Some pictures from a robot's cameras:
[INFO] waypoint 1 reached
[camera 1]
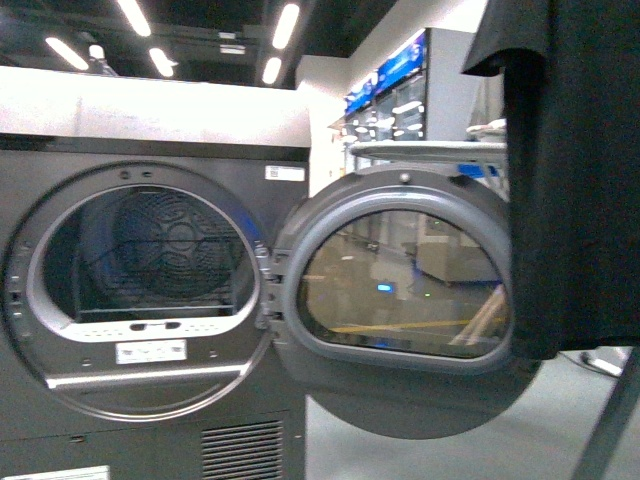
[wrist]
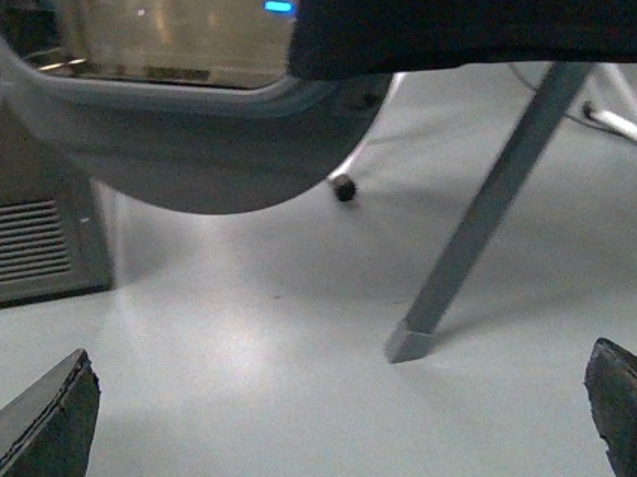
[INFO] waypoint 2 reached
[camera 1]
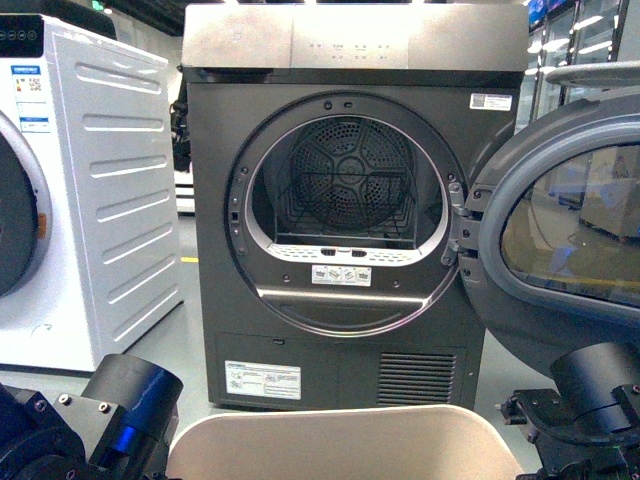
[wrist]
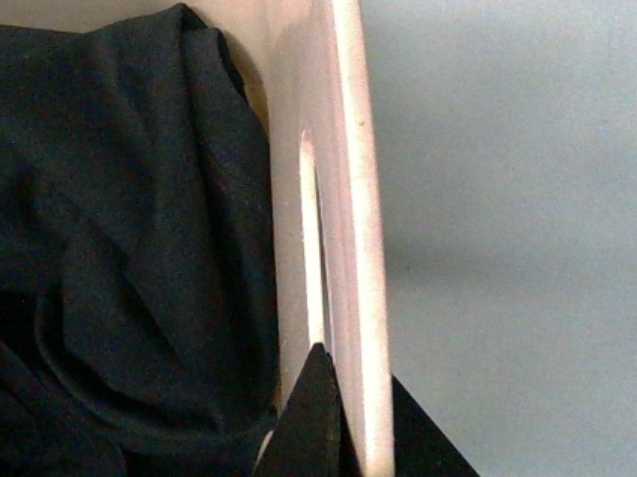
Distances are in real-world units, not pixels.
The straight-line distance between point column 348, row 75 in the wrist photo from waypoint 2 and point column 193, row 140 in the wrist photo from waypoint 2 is 125 millimetres.
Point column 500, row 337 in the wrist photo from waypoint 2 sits 354 millimetres from the camera.
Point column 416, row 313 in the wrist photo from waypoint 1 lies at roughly 860 millimetres from the camera.
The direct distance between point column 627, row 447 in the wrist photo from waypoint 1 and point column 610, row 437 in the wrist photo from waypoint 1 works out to 4 millimetres.
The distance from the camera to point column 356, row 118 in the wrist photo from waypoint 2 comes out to 68 millimetres.
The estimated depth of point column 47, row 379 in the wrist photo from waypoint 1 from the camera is 84 millimetres.
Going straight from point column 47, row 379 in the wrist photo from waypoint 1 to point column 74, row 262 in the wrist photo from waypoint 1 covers 880 millimetres.
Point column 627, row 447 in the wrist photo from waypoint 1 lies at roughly 92 millimetres from the camera.
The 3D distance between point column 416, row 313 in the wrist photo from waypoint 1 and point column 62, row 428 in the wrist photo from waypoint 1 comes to 800 millimetres.
